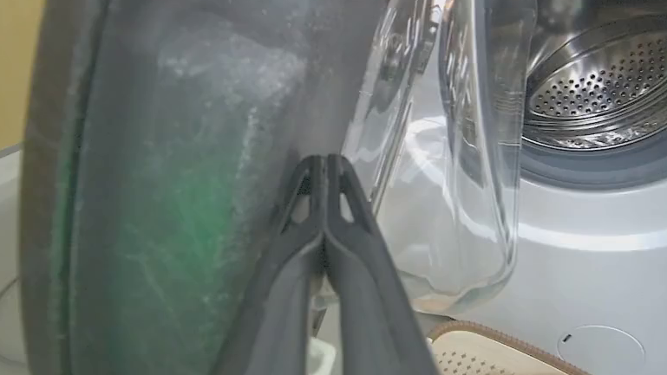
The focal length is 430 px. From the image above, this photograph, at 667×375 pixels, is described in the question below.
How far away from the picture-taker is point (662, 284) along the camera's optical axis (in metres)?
0.55

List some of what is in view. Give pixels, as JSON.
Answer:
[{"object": "door", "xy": [174, 100]}]

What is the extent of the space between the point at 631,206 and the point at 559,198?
8.3 centimetres

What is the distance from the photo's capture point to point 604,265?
0.56 metres

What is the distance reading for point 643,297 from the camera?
0.57 m

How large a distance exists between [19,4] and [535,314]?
983 mm

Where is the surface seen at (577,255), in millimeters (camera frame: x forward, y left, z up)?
(570, -322, -91)

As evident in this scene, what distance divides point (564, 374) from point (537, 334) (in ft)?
0.44

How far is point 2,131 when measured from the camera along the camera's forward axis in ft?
2.52

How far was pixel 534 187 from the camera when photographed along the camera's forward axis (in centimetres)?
55.9

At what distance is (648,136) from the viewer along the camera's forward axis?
0.51m

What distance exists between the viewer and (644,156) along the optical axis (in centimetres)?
49.9

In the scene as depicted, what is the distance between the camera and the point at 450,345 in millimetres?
562

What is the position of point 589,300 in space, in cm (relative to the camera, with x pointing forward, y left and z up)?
(60.0, -35.4, -15.8)

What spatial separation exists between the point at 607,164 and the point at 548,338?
29.3 centimetres
